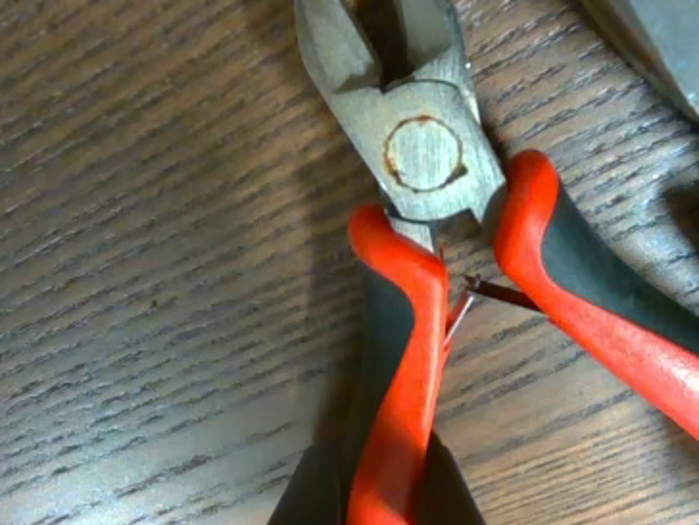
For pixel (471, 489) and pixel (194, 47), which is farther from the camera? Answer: pixel (471, 489)
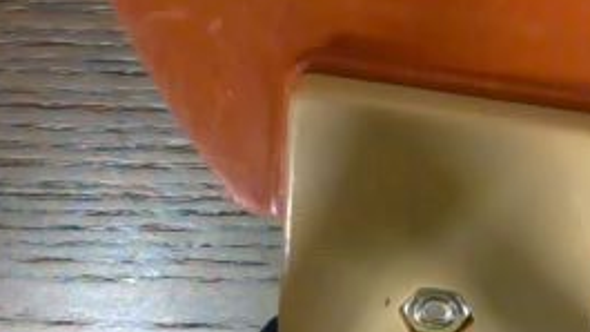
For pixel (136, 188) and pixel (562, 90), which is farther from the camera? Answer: pixel (136, 188)
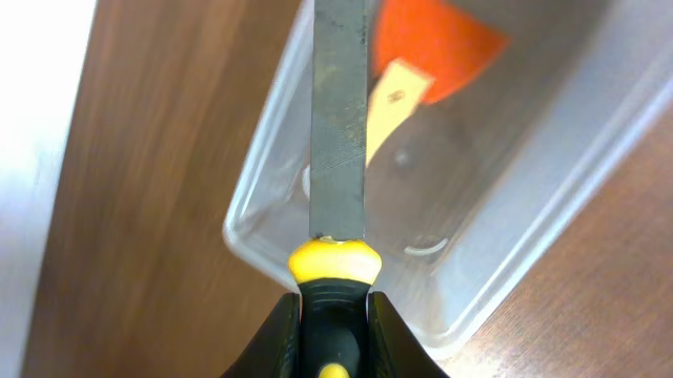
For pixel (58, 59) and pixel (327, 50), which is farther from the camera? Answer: pixel (58, 59)
